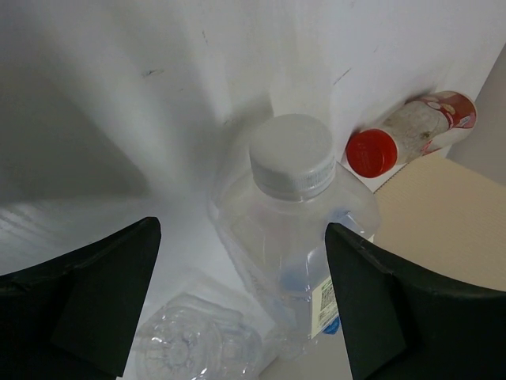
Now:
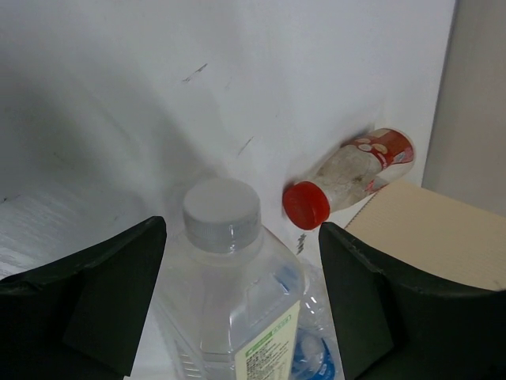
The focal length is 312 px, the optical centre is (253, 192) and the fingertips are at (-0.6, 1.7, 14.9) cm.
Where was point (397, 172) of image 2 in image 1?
[455, 136]
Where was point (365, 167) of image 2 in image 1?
[434, 124]
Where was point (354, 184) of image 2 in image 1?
[421, 139]
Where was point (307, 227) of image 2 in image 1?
[370, 175]
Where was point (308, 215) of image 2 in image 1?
[375, 163]
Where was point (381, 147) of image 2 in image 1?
[449, 108]
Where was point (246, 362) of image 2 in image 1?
[321, 294]
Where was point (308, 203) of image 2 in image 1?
[378, 150]
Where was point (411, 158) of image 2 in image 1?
[472, 124]
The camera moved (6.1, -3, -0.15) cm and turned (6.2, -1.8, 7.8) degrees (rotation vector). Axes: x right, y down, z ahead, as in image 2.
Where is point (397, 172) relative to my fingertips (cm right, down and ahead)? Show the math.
Match in image 1: (455, 136)
Lens distortion: small
Without the rotation = (455, 136) rotated by (-6.2, 1.8, -7.8) degrees = (458, 142)
Disparity in x = 458 - 397 = 61 px
Pixels from centre = 458 - 253 = 205 px
Depth = (focal length * move right - pixels from centre * move ahead) / disparity = (312 * 6.1 - 205 * (-0.15)) / 61 = (1903.2 - (-30.75)) / 61 = 1933.95 / 61 = 31.7 cm
Right of the camera = (x - centre x) * depth / focal length = (397 - 253) * 31.7 / 312 = 14.6 cm
Down from the camera = (y - centre y) * depth / focal length = (172 - 192) * 31.7 / 312 = -2.0 cm
From the fingertips = (right, down, depth) - fingertips = (14.6, -2.0, 31.7) - (-0.6, 1.7, 14.9) = (15.2, -3.7, 16.8) cm
Between the fingers? no
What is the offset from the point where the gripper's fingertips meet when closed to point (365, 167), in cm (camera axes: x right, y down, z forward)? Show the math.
Match in image 1: (434, 124)
Lens distortion: small
Without the rotation = (434, 124) rotated by (-6.2, 1.8, -7.8) degrees = (435, 133)
Disparity in x = 435 - 365 = 70 px
Pixels from centre = 435 - 253 = 182 px
Depth = (focal length * move right - pixels from centre * move ahead) / disparity = (312 * 6.1 - 182 * (-0.15)) / 70 = (1903.2 - (-27.3)) / 70 = 1930.5 / 70 = 27.6 cm
Right of the camera = (x - centre x) * depth / focal length = (365 - 253) * 27.6 / 312 = 9.9 cm
Down from the camera = (y - centre y) * depth / focal length = (167 - 192) * 27.6 / 312 = -2.2 cm
From the fingertips = (right, down, depth) - fingertips = (9.9, -2.2, 27.6) - (-0.6, 1.7, 14.9) = (10.5, -3.9, 12.7) cm
Between the fingers? no
